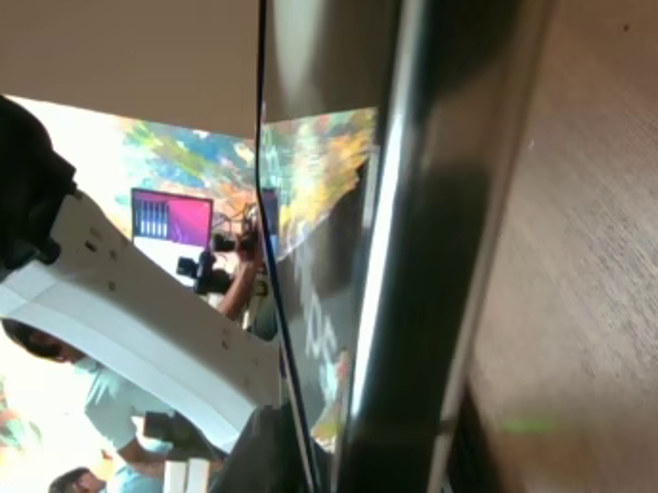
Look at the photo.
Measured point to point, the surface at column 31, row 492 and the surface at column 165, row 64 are 136.1 inches apart.
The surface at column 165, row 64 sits 33.6 inches from the camera.
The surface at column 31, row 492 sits 138.8 inches from the camera.
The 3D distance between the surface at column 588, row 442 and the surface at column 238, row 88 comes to 27.1 inches.
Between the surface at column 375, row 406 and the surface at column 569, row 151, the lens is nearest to the surface at column 375, row 406.
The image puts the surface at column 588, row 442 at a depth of 13.1 inches.
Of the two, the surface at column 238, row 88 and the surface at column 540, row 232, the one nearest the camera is the surface at column 540, row 232.
